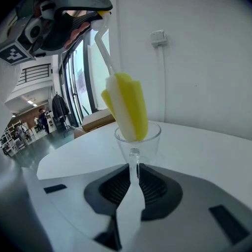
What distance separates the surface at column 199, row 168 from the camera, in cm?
10.8cm
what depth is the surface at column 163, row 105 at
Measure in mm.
388mm
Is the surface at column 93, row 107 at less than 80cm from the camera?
No
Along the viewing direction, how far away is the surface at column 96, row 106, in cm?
135.7cm
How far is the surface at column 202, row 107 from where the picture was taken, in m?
0.256m
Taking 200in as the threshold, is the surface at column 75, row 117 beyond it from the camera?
No
